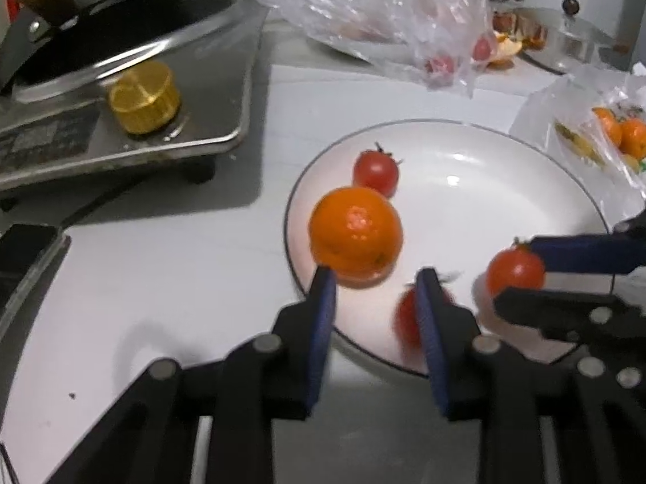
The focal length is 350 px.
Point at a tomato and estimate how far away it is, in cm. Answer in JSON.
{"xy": [376, 169], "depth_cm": 20.1}
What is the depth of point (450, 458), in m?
0.110
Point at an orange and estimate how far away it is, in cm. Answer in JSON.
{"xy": [353, 225], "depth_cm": 14.6}
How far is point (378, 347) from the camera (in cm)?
12.8
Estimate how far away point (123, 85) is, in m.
0.145
